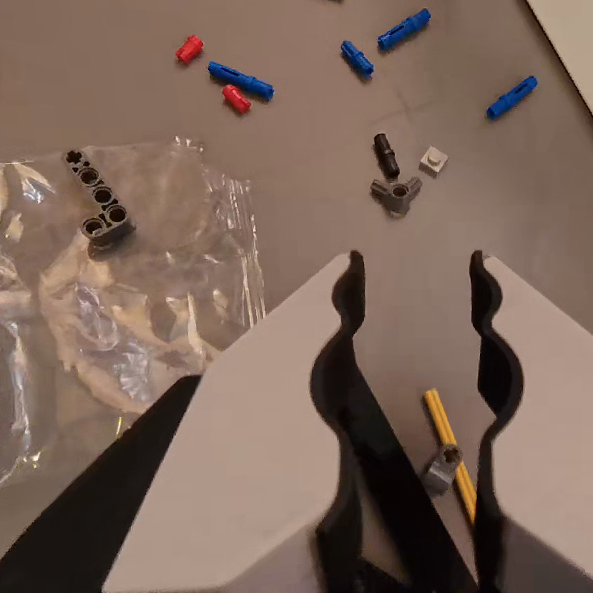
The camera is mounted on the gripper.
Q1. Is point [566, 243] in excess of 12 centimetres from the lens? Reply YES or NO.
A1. YES

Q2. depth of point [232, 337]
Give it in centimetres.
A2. roughly 19.9 centimetres

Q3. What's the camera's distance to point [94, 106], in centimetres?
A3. roughly 22.8 centimetres

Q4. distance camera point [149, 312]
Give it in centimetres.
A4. roughly 20.3 centimetres

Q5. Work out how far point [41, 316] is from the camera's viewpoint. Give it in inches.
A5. roughly 8.1 inches

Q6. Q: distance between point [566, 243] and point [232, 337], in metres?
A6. roughly 0.124 metres

